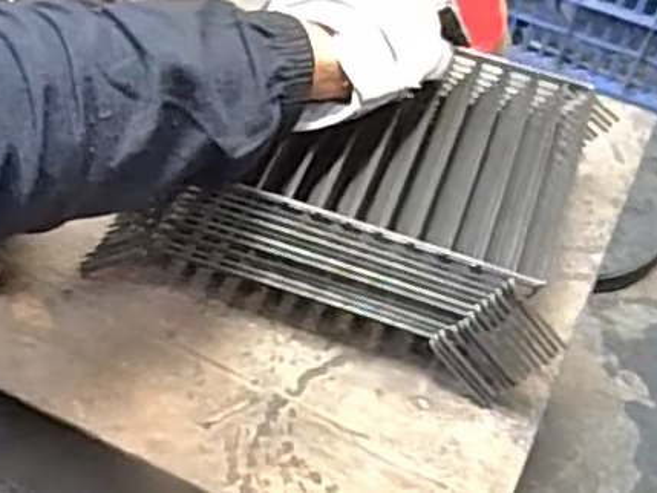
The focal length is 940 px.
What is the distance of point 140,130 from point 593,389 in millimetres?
884

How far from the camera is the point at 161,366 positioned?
0.617 metres

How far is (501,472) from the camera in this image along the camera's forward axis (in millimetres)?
587

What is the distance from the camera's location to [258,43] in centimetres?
53.0

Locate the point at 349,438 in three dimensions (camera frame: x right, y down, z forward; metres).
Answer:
(0.014, 0.122, 0.597)

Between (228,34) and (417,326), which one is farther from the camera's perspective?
(417,326)

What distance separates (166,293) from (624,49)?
1.110m

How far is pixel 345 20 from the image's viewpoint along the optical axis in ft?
1.880

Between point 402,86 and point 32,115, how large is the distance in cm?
24.3

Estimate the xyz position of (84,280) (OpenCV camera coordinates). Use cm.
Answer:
(-17.1, 2.4, 65.5)

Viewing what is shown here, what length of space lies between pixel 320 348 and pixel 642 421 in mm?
719

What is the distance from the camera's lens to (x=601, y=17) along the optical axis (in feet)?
4.933

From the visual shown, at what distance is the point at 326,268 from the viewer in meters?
0.598

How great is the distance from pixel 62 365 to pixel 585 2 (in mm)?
1153

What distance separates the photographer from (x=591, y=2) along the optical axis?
1490 mm

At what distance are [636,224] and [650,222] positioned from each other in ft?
0.060

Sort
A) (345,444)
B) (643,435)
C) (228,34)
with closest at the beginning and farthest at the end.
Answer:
(228,34), (345,444), (643,435)

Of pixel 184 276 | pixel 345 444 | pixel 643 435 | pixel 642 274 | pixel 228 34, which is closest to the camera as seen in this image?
pixel 228 34

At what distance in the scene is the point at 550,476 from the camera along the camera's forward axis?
1.135 m

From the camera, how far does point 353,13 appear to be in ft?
1.885

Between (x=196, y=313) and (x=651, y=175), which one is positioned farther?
(x=651, y=175)

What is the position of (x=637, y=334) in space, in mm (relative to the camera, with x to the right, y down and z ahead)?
(416, 119, 1284)
